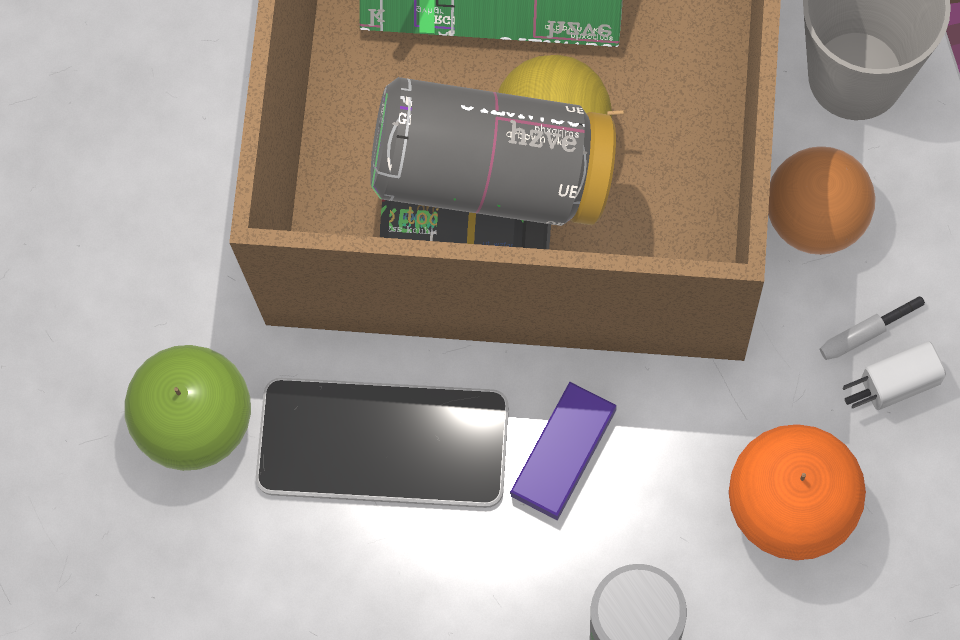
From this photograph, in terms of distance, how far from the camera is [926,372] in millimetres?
1495

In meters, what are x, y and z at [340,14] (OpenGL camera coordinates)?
(-0.091, 0.199, -1.603)

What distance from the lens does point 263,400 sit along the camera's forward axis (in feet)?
5.019

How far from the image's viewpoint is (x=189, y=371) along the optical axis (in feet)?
4.831

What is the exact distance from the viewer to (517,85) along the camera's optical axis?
4.908 feet

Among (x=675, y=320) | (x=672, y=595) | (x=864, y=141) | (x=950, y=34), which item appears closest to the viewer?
(x=672, y=595)

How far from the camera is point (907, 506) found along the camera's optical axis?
4.932 feet

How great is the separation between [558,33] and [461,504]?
0.306 m

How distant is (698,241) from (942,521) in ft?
0.754

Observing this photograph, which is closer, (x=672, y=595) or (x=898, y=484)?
(x=672, y=595)

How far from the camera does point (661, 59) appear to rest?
5.204 ft

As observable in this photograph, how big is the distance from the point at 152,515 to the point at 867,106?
51.1 centimetres

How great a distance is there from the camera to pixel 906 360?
4.912 ft

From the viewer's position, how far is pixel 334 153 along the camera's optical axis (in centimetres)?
157.7

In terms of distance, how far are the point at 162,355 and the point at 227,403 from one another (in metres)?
0.051

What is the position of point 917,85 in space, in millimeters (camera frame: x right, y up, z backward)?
(280, 150, -1578)

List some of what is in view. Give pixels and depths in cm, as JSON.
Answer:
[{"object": "plug", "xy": [866, 330], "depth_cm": 152.2}, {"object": "block", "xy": [563, 451], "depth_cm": 150.3}]

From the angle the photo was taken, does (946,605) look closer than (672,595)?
No
